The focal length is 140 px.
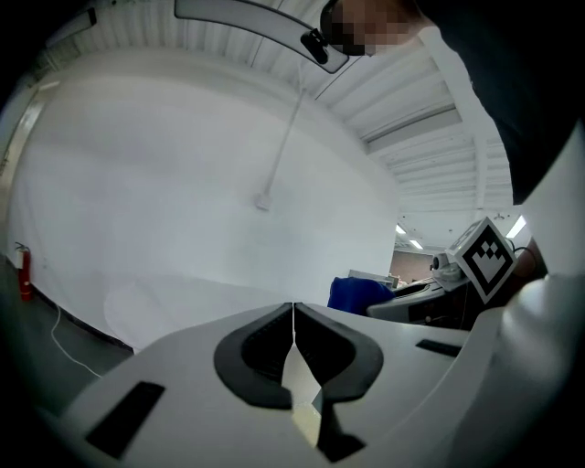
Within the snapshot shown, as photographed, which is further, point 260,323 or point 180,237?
point 180,237

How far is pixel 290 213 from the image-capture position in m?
0.96

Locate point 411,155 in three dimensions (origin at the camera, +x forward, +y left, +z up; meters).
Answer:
(1.171, -1.392, 0.944)

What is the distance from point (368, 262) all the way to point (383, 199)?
80.8 cm

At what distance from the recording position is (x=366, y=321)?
73 millimetres

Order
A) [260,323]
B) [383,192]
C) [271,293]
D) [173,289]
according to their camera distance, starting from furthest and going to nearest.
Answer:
1. [383,192]
2. [271,293]
3. [173,289]
4. [260,323]

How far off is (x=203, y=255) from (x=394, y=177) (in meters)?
2.42

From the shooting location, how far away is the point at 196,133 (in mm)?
651

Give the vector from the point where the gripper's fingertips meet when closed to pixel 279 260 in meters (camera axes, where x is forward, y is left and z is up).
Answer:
(0.829, 0.098, -0.115)

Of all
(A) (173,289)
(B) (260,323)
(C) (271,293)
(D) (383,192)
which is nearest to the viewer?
(B) (260,323)

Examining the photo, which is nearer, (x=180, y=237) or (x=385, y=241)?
(x=180, y=237)

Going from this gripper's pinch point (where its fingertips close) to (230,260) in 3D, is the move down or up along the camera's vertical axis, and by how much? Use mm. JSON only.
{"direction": "down", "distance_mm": 97}

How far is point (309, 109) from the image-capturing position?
99.6 cm

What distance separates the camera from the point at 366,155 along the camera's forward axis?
4.445 ft

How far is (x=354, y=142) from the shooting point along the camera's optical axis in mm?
1254

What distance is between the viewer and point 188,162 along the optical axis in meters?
0.65

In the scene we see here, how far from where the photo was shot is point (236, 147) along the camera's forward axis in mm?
770

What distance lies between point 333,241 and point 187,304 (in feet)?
3.80

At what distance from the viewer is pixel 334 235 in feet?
3.74

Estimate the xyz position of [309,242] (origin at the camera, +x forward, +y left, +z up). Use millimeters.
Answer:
(1038, -129, -46)

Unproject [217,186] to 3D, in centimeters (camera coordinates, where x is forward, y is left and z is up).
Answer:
(74.4, 45.2, 30.0)

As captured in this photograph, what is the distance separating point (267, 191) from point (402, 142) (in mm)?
1472

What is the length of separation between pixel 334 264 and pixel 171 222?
1218mm

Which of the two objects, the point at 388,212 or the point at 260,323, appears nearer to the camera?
the point at 260,323

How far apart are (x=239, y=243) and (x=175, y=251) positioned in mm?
382

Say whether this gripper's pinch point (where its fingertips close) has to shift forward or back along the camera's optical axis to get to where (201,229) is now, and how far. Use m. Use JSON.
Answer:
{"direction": "forward", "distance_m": 0.610}

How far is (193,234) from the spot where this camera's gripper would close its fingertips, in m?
0.83
